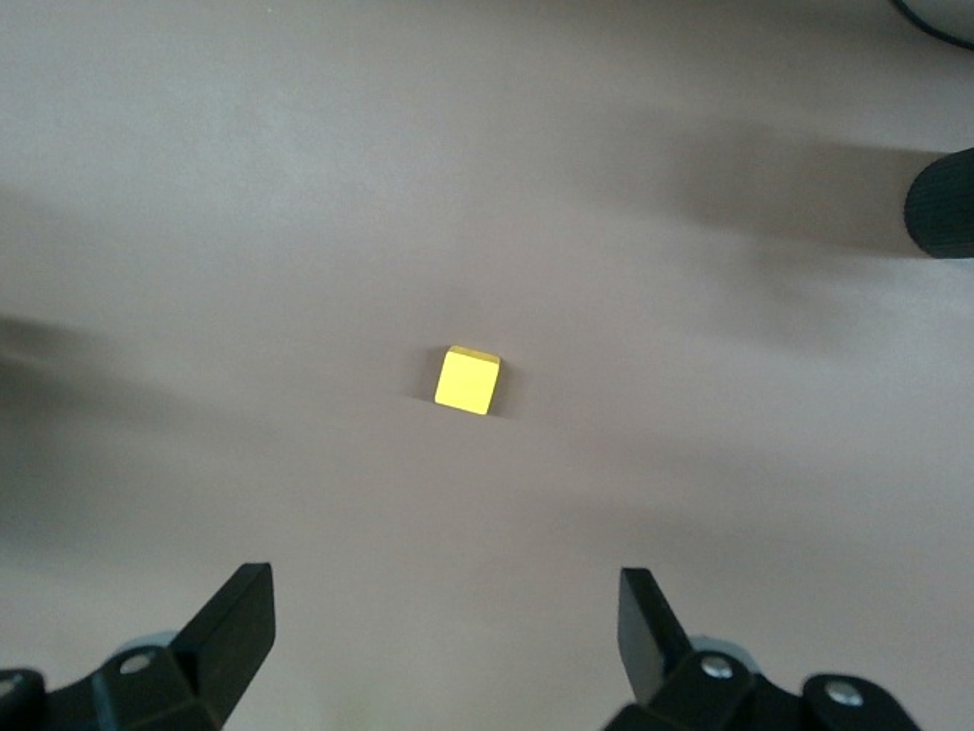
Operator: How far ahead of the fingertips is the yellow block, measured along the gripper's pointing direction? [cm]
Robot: 37.7 centimeters
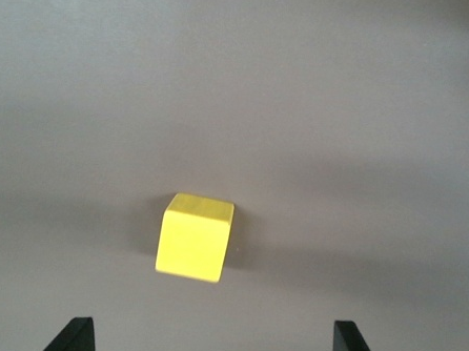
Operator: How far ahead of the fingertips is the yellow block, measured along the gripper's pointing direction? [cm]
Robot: 13.6 centimeters
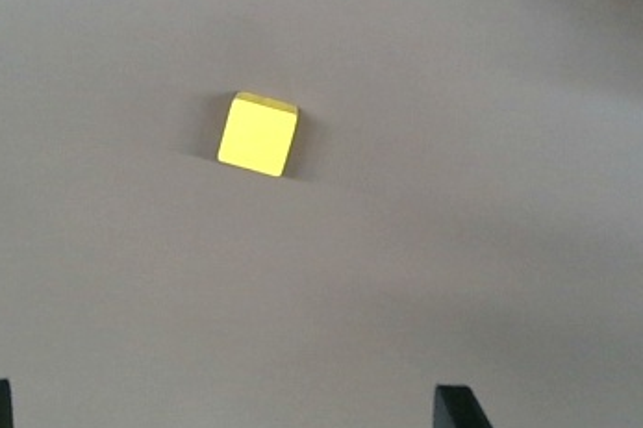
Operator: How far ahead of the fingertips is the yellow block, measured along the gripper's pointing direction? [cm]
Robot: 37.5 centimeters
